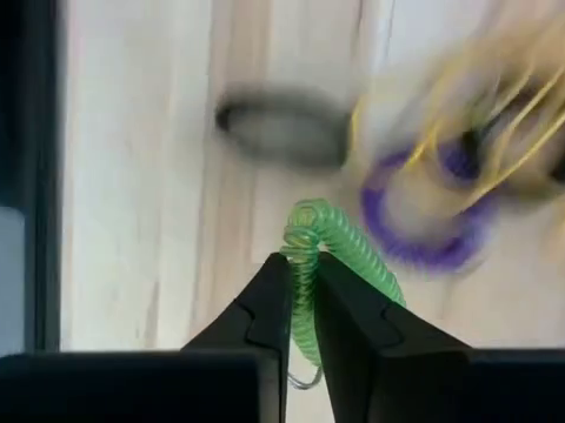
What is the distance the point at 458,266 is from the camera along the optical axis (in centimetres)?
18.3

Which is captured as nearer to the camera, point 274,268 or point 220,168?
point 274,268

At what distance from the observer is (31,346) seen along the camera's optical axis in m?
0.21

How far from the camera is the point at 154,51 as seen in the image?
0.631 feet

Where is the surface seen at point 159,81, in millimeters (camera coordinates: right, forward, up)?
(-63, 194, 67)

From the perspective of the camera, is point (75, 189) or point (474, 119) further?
point (75, 189)

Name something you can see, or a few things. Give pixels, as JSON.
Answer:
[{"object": "purple ring", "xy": [424, 213]}, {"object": "dark oval ring", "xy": [284, 123]}, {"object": "green coiled ring", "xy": [353, 244]}, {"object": "yellow rubber bands", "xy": [532, 106]}]

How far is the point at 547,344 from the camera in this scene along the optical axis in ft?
0.61

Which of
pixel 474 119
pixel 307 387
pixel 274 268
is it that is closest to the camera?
pixel 274 268

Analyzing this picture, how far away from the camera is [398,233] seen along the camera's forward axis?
18.3 cm

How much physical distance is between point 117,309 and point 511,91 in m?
0.23

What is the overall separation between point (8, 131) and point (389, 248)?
0.650 ft

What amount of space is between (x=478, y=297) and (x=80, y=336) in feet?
0.72

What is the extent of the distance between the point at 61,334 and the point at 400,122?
220mm

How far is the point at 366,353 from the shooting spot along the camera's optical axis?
61mm

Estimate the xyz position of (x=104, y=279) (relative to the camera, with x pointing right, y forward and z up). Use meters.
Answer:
(-0.101, 0.215, -0.038)

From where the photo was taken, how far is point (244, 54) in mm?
187

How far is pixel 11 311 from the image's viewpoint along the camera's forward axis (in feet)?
0.69
